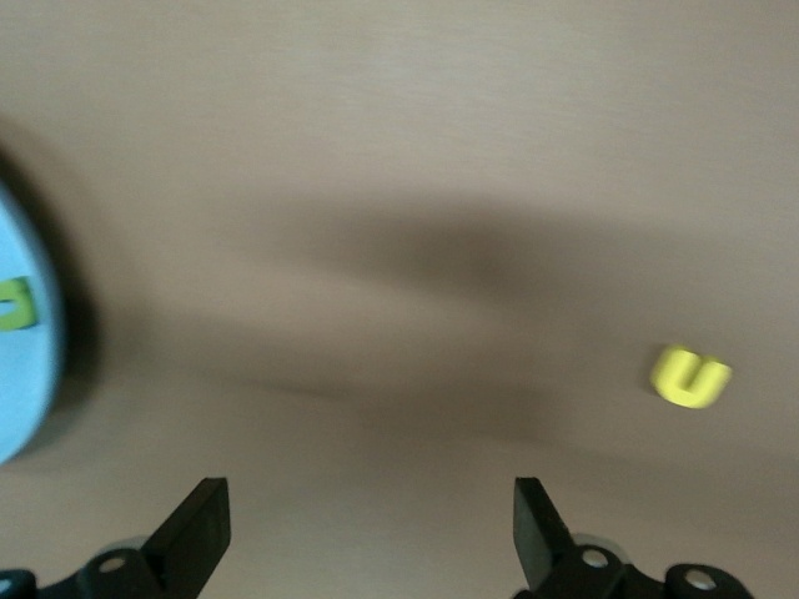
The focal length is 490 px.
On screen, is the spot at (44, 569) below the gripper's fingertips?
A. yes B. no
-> A. yes
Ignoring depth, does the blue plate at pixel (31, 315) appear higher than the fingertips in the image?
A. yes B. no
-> A. yes
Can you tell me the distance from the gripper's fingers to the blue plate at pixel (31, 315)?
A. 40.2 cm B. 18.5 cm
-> B. 18.5 cm
